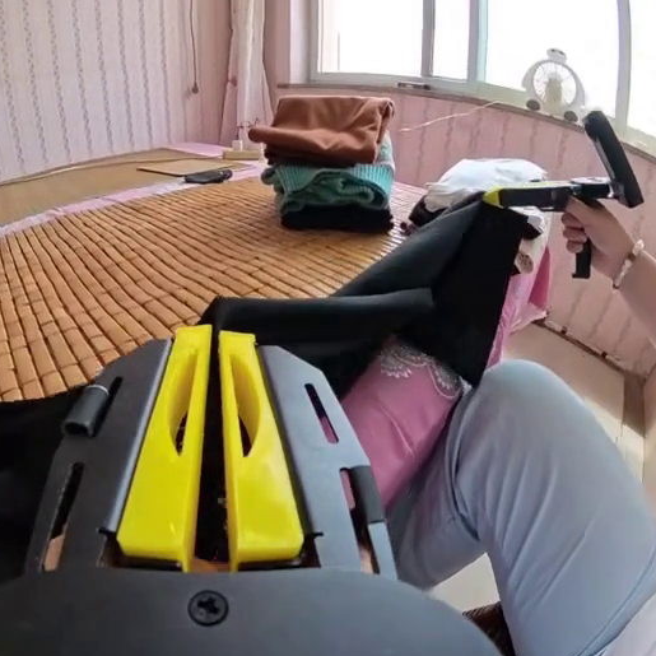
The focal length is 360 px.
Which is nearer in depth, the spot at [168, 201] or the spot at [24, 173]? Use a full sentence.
Between the spot at [24, 173] and the spot at [168, 201], the nearer to the camera turns out to be the spot at [168, 201].
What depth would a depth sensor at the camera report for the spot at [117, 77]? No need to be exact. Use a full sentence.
The spot at [117, 77] sits 1.9 m from the camera.
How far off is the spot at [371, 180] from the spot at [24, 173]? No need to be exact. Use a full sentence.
A string stretched from the spot at [24, 173] to the spot at [371, 180] would measure 2.3 m.
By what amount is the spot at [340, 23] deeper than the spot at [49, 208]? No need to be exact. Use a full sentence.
Seen from the camera, the spot at [340, 23] lies further off than the spot at [49, 208] by about 1.2 m.
